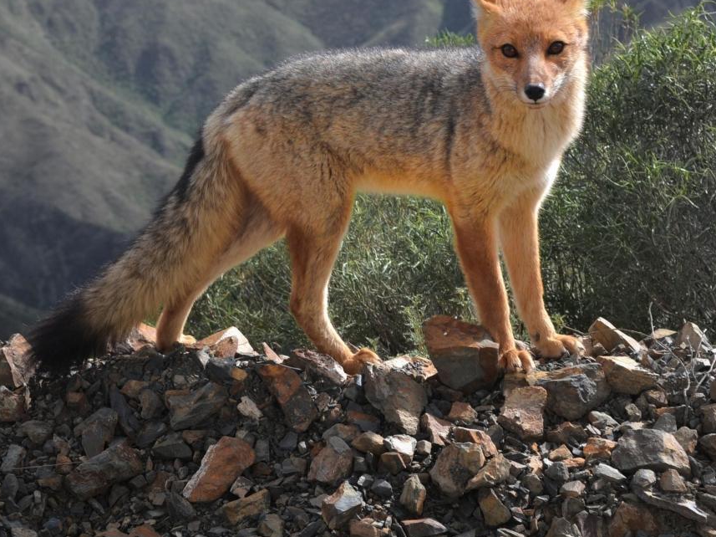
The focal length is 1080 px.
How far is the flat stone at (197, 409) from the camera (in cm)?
625.8
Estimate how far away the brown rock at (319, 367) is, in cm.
632.4
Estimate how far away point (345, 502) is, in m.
5.32
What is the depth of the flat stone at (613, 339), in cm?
660.2
